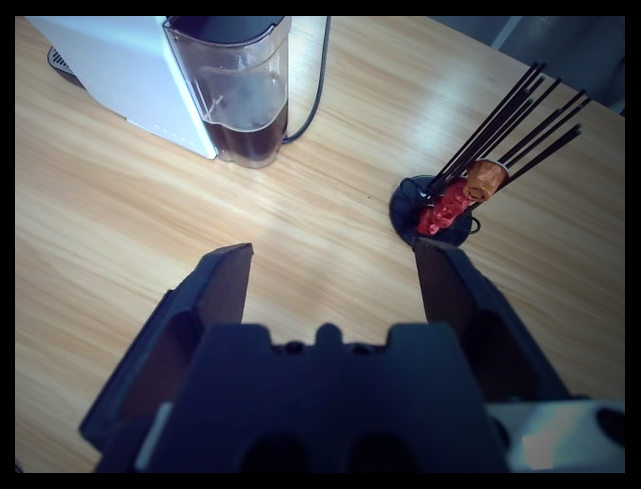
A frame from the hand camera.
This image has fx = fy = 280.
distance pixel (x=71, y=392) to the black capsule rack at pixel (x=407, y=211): 0.424 meters
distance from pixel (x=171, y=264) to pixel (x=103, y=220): 0.098 meters
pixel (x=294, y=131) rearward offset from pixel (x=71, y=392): 0.115 meters
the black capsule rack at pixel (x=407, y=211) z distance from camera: 0.371 meters
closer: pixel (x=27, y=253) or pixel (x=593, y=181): pixel (x=27, y=253)
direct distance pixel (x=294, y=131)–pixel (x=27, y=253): 0.349 meters
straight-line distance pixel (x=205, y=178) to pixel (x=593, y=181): 0.579 meters
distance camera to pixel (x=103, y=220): 0.328 meters
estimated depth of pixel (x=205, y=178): 0.358 meters
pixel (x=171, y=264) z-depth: 0.325 meters
